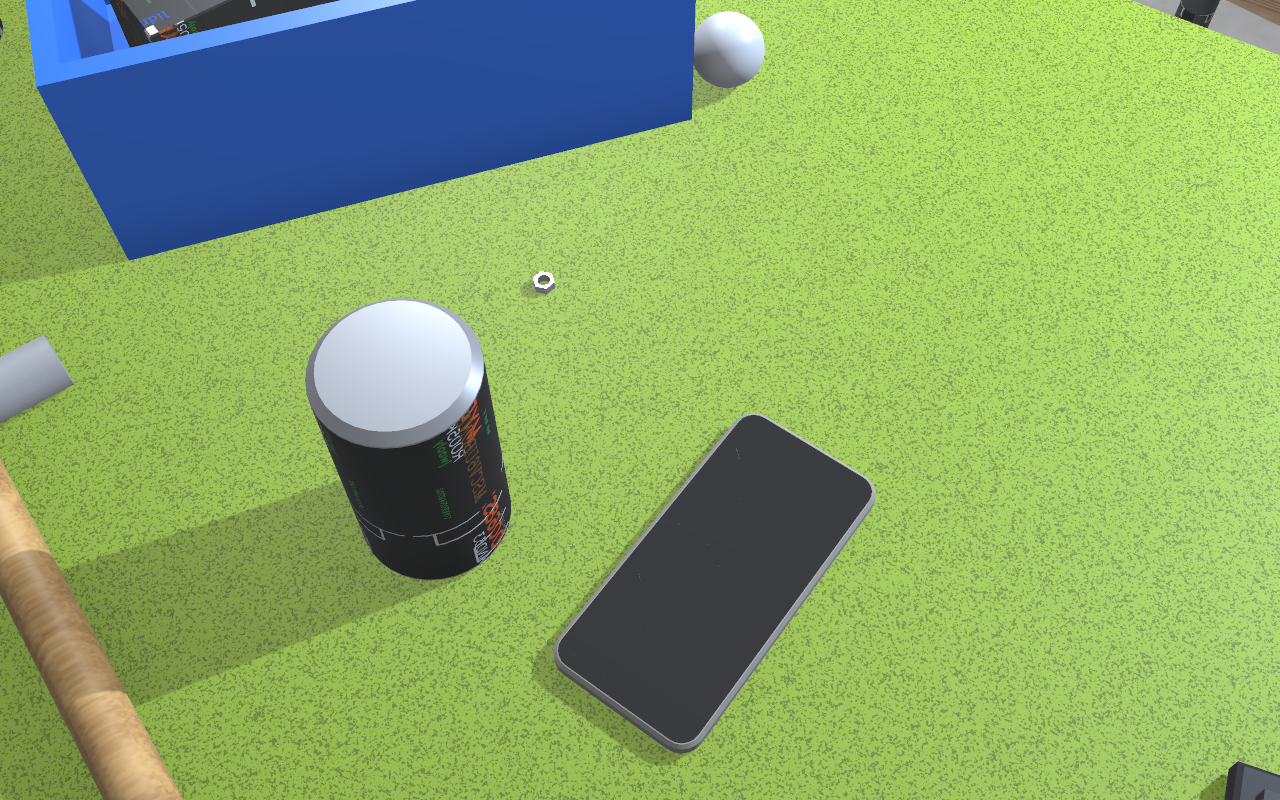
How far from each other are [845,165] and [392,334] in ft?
0.992

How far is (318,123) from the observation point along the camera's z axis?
0.642 metres

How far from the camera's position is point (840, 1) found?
77.2 centimetres

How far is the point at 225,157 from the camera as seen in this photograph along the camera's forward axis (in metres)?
0.641

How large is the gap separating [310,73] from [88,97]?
96mm

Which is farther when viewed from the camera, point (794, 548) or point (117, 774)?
point (794, 548)

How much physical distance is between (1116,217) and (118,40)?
1.809 feet

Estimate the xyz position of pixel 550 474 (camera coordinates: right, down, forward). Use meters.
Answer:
(-0.041, 0.034, 0.609)

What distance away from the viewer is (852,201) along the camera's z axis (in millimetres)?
693

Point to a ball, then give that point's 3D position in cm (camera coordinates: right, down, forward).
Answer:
(728, 49), at (4.6, -18.4, 70.5)

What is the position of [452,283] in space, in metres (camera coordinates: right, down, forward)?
(-0.093, -0.058, 0.667)

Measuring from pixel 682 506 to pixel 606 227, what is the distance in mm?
168

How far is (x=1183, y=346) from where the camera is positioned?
0.644 meters

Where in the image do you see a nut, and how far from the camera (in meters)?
(541, 278), 0.665 meters

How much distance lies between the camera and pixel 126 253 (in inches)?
26.44

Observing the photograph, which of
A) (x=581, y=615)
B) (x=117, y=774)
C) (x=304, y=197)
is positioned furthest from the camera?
(x=304, y=197)

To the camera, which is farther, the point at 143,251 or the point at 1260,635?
the point at 143,251

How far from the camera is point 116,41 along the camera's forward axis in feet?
2.479

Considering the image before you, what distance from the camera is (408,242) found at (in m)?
0.681
